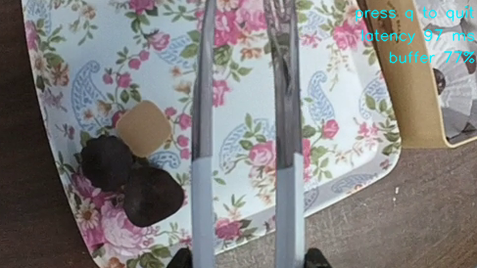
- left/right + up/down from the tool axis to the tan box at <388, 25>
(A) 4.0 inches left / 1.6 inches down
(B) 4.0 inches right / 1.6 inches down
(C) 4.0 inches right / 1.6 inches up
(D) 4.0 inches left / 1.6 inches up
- (C) 4.0 inches right / 1.6 inches up
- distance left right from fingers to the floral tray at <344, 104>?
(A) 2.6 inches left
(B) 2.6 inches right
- (B) 2.6 inches right
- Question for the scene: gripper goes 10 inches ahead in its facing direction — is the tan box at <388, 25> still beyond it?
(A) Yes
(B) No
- (B) No
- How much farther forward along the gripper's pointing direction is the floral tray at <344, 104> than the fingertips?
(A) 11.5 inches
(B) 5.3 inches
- (B) 5.3 inches
